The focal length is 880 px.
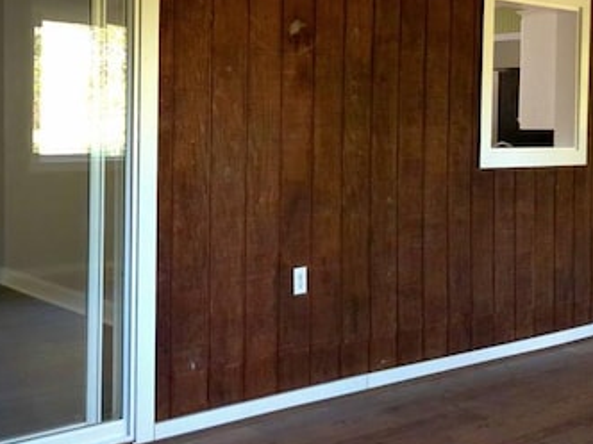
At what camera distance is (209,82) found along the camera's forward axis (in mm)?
3587

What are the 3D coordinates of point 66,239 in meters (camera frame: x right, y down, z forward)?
(-0.89, 0.07, 3.36)

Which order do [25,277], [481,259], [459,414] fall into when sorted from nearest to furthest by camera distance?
[25,277] < [459,414] < [481,259]

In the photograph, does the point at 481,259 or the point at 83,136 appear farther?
the point at 481,259

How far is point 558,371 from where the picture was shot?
190 inches

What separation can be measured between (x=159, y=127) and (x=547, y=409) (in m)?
2.19

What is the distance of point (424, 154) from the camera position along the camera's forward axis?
4.52m

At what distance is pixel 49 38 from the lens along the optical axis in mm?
3178

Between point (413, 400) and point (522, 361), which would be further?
point (522, 361)

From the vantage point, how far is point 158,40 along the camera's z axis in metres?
3.38

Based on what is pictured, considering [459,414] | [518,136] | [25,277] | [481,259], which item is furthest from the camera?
[518,136]

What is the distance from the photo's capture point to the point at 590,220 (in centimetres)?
556

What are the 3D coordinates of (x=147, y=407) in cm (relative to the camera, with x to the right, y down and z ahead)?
(-60, 74, 350)

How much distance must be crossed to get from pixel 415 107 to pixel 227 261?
1342 millimetres

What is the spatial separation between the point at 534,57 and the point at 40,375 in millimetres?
3798

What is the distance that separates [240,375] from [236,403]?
12cm

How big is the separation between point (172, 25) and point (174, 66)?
0.16 m

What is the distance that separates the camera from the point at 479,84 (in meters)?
4.74

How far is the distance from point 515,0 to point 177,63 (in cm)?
227

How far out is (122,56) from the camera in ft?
11.0

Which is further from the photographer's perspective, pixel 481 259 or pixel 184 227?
pixel 481 259

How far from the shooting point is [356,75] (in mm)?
4167

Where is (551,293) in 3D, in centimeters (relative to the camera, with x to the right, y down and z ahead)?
(146, 41, 535)
